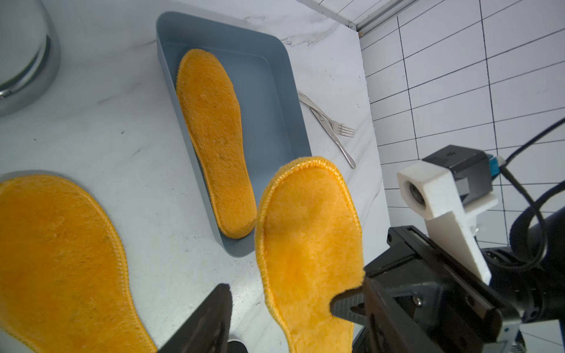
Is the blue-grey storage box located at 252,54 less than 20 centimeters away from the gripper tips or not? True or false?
false
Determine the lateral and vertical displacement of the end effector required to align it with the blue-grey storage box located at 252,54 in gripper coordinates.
6.1 centimeters left and 10.9 centimeters up
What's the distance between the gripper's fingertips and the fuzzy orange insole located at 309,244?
~4.8 centimeters
